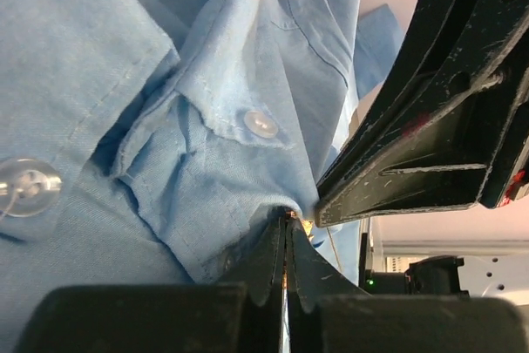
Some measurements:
**Does the right side of the frame lie nearer to the button near (x=30, y=182) than the left side does?**
No

**From the camera's view, is it false that the button near (x=30, y=182) is to the right of the gripper?**
Yes

